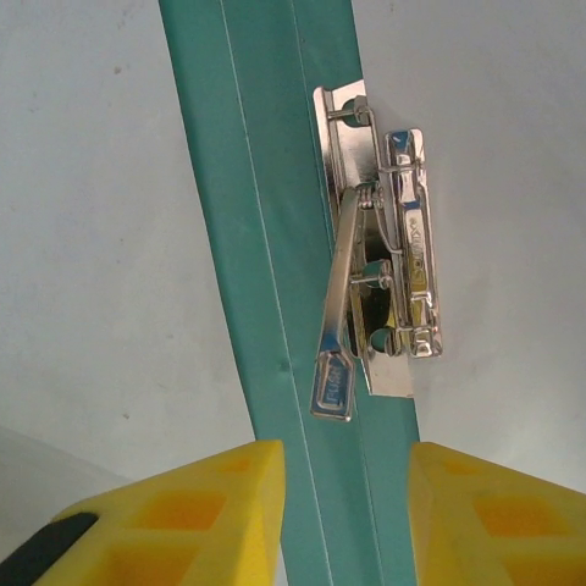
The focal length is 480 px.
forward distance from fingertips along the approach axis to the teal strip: 8.6 cm.
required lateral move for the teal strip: Left.
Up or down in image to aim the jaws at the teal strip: Up.
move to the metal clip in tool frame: Right by 1.1 cm, up by 0.5 cm, forward by 6.5 cm.
